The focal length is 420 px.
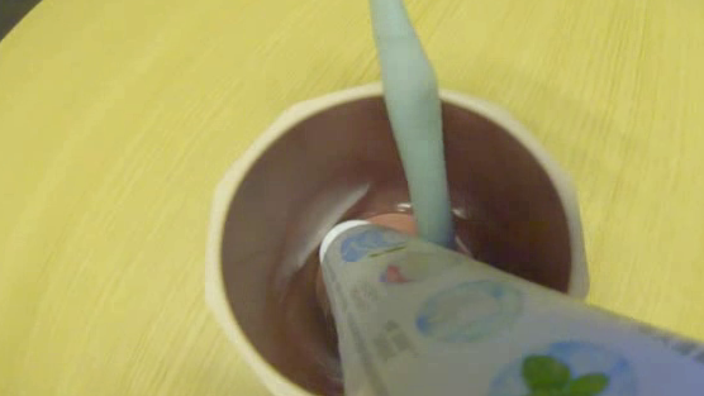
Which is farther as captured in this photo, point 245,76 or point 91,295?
point 245,76

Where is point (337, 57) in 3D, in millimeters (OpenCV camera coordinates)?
(-10, -90, 218)

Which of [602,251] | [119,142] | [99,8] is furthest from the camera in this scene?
[99,8]

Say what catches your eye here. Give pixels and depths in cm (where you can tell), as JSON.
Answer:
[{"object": "pale green toothbrush", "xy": [388, 14]}, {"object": "wooden table", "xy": [79, 153], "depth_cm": 21.4}, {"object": "cup", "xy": [256, 343]}]

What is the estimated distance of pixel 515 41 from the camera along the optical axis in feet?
0.704

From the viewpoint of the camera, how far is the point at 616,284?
159 millimetres

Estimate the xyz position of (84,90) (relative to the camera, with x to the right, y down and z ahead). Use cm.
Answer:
(-19.4, -8.5, 23.3)

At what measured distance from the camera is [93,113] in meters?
0.224

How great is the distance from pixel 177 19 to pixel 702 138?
0.366 m

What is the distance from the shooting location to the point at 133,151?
0.208m

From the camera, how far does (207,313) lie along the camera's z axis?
173 mm

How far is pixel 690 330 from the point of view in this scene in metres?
0.144

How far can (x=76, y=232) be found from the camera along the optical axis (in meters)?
0.195

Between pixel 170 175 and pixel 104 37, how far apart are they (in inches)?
6.80

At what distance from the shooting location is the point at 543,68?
0.675 ft

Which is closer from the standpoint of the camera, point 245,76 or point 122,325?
point 122,325

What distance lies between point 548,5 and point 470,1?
57 mm

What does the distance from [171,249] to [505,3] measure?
0.856 ft
